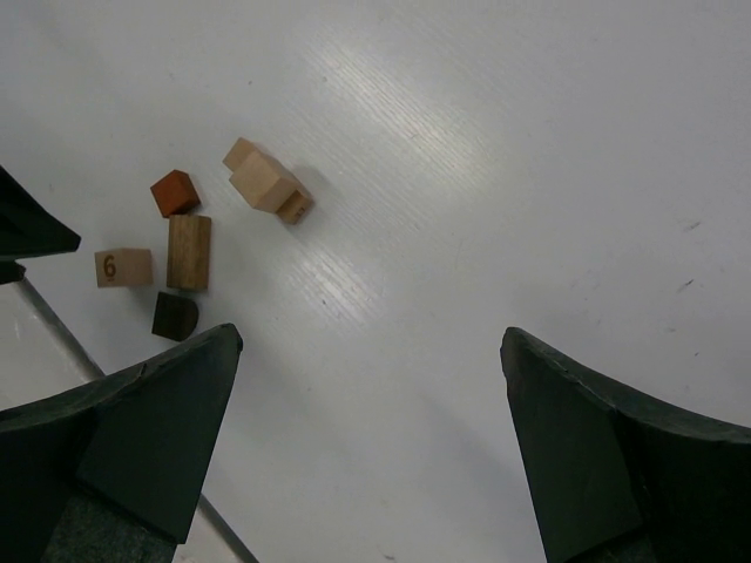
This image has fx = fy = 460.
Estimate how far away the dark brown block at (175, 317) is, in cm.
37.2
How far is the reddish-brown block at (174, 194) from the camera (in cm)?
36.8
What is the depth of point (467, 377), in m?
0.320
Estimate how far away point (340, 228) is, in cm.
34.4
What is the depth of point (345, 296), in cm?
34.4
